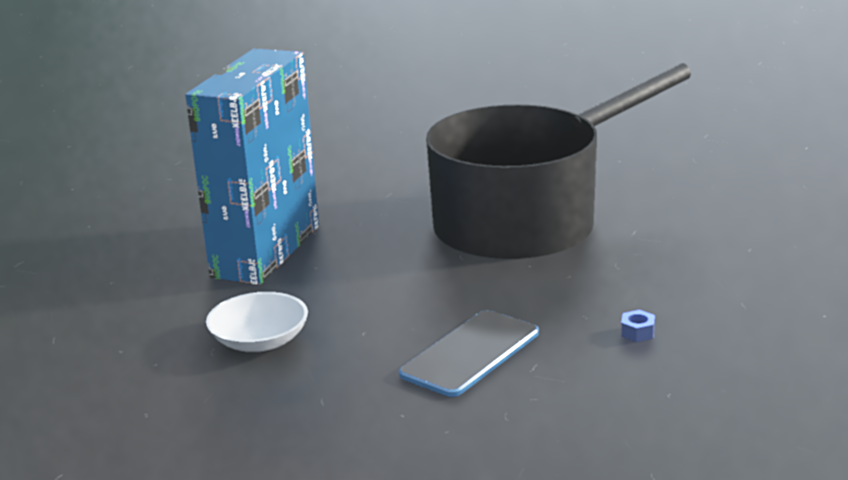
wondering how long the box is 0.26 m.
